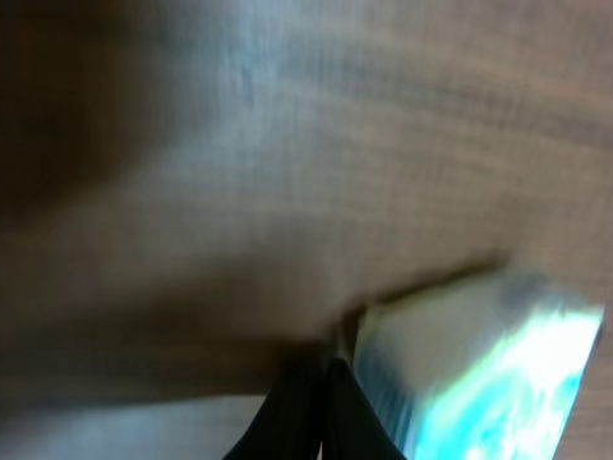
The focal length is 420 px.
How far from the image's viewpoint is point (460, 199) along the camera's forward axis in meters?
0.097

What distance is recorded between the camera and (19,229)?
6.4 cm

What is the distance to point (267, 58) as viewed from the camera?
6.9 cm

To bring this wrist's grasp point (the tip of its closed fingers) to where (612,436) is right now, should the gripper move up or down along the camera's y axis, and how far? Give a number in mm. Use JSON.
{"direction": "down", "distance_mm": 64}

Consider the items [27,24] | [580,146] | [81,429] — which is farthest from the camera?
[580,146]

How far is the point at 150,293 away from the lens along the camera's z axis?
0.249ft

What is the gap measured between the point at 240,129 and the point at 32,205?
0.112 ft

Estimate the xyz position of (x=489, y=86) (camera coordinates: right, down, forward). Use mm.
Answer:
(40, -31, 89)

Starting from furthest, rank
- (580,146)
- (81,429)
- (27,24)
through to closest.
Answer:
1. (580,146)
2. (81,429)
3. (27,24)

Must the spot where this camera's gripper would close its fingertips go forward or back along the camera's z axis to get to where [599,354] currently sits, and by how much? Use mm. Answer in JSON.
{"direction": "forward", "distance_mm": 60}

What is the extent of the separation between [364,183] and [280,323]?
0.035 m

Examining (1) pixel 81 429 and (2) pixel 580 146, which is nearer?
(1) pixel 81 429

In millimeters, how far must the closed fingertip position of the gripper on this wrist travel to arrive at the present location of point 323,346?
8

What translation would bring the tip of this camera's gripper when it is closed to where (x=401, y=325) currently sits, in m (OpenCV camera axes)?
(0.021, -0.012, 0.001)

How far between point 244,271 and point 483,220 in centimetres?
6.1

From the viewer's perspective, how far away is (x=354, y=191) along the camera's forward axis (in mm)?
85

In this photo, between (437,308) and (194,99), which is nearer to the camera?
(194,99)

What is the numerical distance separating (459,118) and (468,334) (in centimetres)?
4.8

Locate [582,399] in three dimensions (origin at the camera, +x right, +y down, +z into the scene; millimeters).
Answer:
(111, 68, 163)

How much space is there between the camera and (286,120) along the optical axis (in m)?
0.074

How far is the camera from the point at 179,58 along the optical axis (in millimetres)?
64

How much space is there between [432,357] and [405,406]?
0.012m

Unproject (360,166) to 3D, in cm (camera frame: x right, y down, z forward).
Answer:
(1.1, -1.3, 8.3)

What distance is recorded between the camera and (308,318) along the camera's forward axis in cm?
9.2

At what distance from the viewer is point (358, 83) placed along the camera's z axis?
7.7 cm

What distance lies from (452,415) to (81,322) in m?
0.076

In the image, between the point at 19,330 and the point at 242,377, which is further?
the point at 242,377
